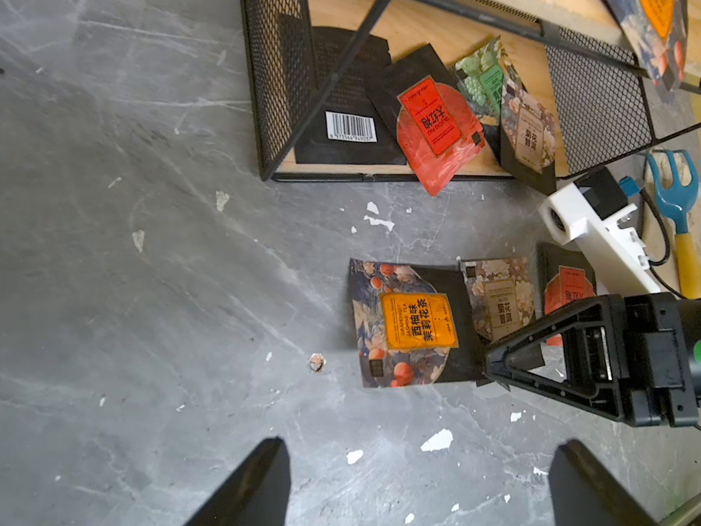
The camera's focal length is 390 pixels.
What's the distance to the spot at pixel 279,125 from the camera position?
8.8 inches
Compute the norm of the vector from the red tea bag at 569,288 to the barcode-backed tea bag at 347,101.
10.2 inches
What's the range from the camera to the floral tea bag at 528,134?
12.8 inches
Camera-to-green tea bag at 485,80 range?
12.2 inches
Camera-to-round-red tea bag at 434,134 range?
11.0 inches
